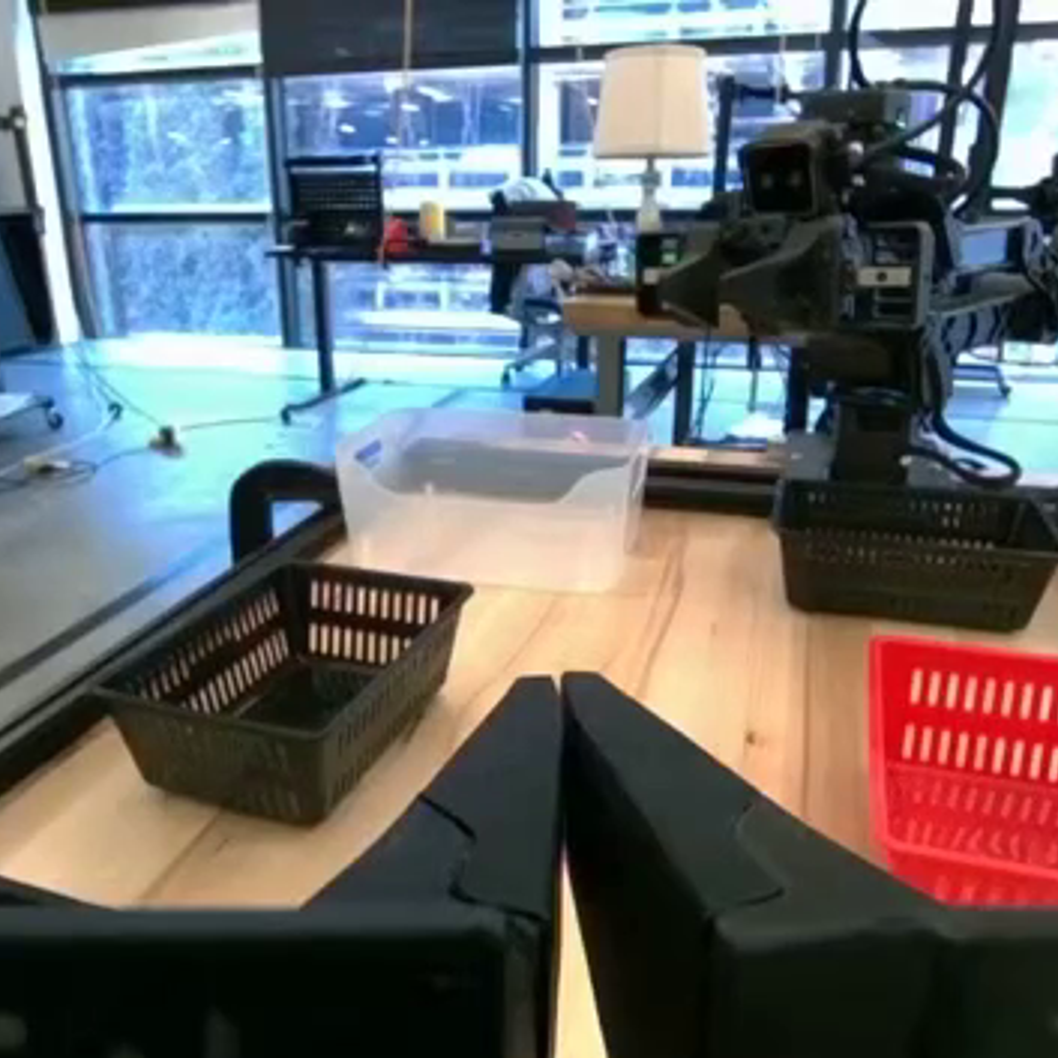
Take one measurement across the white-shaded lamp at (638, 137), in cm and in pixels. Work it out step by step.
True size ≈ 22.5 cm
Endpoints: (597, 137), (708, 137)
Apparent size = 708 − 597 = 111 px
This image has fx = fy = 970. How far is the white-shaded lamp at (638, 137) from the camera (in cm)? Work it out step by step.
Depth = focal length × true size / apparent size = 970 × 22.5 / 111 = 196.6 cm
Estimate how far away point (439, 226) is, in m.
4.355
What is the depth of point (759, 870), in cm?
6.3
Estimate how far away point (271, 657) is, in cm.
49.7
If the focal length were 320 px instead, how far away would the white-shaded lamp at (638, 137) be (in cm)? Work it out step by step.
Depth = focal length × true size / apparent size = 320 × 22.5 / 111 = 64.9 cm
